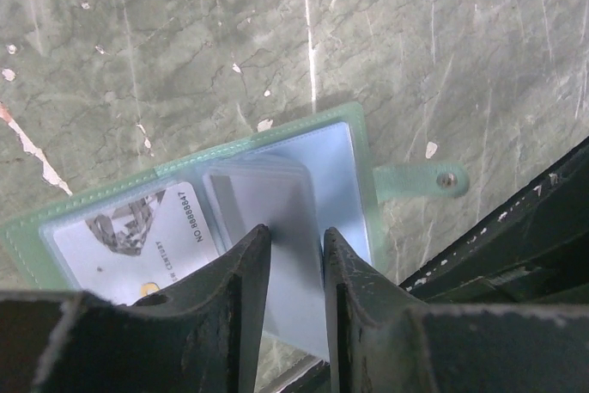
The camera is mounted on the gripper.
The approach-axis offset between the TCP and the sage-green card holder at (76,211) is 0.005 meters.
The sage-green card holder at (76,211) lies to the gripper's left.
